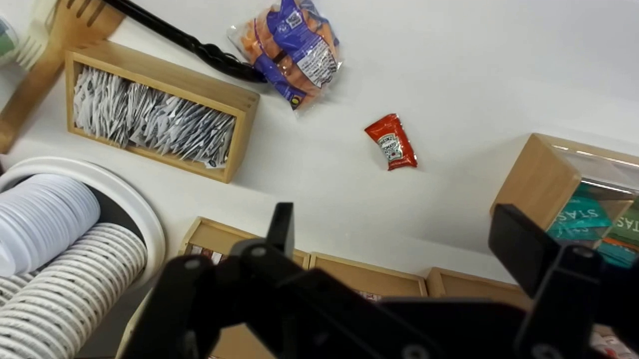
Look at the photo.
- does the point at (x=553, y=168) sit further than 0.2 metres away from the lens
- yes
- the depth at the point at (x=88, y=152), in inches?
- 18.7 inches
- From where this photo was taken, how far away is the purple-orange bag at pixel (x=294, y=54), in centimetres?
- 35.6 centimetres
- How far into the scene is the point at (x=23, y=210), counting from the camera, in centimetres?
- 40.3 centimetres
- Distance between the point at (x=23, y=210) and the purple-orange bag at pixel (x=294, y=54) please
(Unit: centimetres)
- 34.2 centimetres
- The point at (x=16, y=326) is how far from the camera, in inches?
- 14.4 inches
